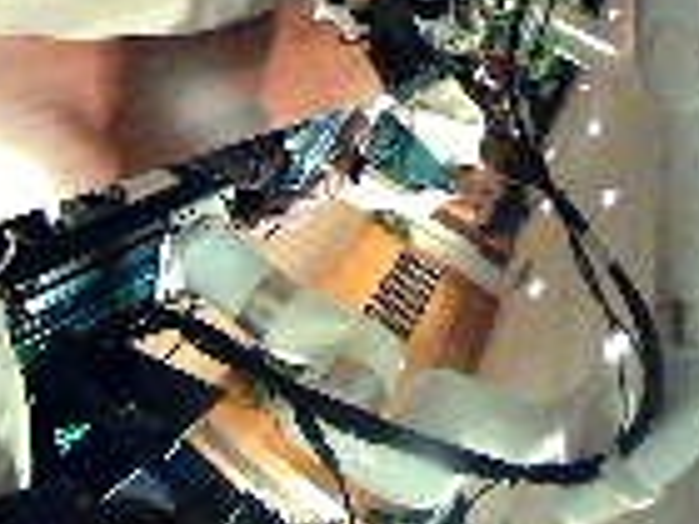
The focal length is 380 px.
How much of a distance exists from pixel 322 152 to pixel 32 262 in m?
0.799

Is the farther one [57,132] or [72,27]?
[57,132]

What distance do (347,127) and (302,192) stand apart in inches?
9.27

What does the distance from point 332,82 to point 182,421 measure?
0.485 metres

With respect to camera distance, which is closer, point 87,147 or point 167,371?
point 87,147

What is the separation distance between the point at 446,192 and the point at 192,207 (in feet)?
3.421

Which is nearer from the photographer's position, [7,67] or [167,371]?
[7,67]

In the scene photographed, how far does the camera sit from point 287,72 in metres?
0.374

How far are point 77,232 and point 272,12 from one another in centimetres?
30.3

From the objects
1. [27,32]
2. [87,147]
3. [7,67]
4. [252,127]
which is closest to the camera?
[27,32]

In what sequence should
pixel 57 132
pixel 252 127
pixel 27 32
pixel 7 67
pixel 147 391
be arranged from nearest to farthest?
pixel 27 32
pixel 7 67
pixel 57 132
pixel 252 127
pixel 147 391

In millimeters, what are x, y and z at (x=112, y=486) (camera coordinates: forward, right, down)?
(325, -216, 255)

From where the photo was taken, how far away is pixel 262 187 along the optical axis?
0.937 m

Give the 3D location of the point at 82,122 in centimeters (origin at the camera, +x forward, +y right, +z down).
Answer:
(17.6, -15.6, -8.2)

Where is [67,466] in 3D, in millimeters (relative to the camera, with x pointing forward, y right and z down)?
(336, -288, 261)

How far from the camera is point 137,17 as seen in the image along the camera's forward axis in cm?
12.7

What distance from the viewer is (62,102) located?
0.508 feet

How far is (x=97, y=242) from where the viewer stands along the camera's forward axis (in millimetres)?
332

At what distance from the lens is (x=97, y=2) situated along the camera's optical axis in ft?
0.318

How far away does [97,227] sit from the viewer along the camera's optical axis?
0.342m

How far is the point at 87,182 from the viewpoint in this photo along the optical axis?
209 millimetres

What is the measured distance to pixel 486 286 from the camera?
20.031 feet

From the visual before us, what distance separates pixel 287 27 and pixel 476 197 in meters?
1.080
